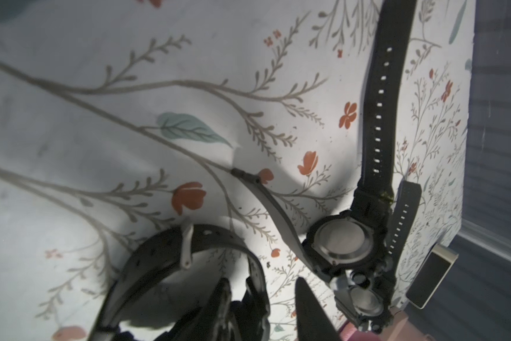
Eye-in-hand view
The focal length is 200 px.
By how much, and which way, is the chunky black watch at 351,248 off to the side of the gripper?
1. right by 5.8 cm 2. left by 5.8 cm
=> 1
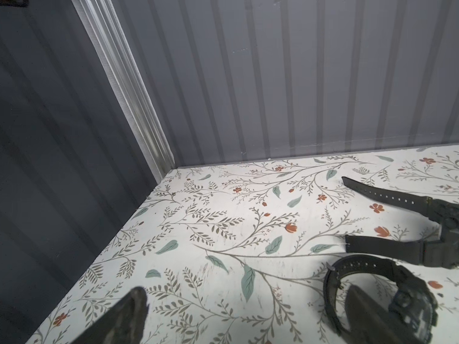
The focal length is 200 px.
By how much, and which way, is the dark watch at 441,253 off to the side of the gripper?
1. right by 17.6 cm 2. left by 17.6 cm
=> 1
